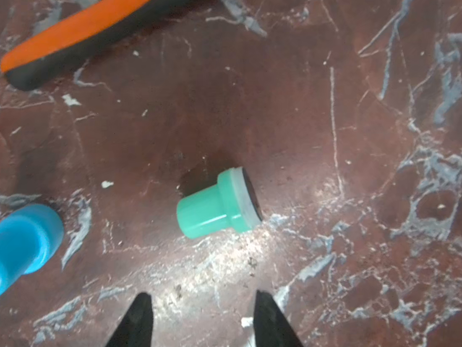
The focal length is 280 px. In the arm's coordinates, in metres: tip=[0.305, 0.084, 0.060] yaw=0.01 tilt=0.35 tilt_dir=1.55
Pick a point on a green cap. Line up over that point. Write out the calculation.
Green cap: at (218, 208)
Where the gripper would land: (203, 240)
Offset right in the image ≈ 0.006 m
Offset up in the image ≈ 0.023 m
Image right, in the arm's axes = (cos(yaw), sin(yaw)) = (cos(0.01), sin(0.01)) = (1.000, 0.010)
Image up, in the arm's axes = (-sin(yaw), cos(yaw)) = (-0.010, 1.000)
Move = offset right × image right + offset up × image up = 0.006 × (1.000, 0.010) + 0.023 × (-0.010, 1.000) = (0.006, 0.023) m
Goal = tip + move = (0.305, 0.084) + (0.006, 0.023) = (0.311, 0.107) m
Distance to move = √(0.006² + 0.023²) = 0.024 m
Lined up before the move (within 0.02 m)? 0.024 ≥ 0.02, so no
